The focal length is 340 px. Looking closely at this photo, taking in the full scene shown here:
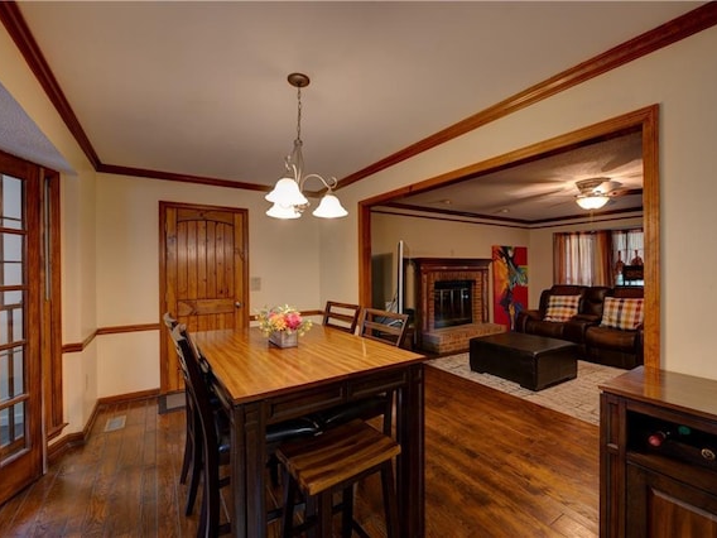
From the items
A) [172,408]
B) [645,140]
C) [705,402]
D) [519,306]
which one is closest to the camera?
[705,402]

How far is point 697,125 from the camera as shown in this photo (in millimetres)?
1440

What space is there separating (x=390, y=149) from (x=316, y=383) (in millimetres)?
2252

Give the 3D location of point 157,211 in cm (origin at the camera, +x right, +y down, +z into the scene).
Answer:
(-213, -61, 357)

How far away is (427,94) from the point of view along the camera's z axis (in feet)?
6.70

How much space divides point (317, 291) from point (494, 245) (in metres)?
4.11

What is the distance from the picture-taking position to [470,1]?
1.34 meters

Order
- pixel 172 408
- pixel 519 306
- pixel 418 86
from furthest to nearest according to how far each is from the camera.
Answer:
pixel 519 306 → pixel 172 408 → pixel 418 86

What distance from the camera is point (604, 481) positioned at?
140cm

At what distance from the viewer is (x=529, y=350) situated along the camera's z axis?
12.0 feet

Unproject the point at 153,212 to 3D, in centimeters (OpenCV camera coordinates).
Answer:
(-216, -59, 355)

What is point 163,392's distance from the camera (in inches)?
141

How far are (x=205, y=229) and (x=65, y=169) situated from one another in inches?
56.2

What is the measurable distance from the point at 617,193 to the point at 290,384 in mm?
5007

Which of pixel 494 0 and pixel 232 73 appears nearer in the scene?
pixel 494 0

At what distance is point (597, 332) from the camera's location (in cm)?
465

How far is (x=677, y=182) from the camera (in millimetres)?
1501

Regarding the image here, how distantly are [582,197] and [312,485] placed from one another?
4.42m

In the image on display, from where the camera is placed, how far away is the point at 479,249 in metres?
6.62

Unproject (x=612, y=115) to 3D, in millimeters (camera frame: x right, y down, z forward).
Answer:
(1282, -773, 1698)

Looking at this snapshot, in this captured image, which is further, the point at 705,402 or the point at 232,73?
the point at 232,73

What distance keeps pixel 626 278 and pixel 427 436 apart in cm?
548
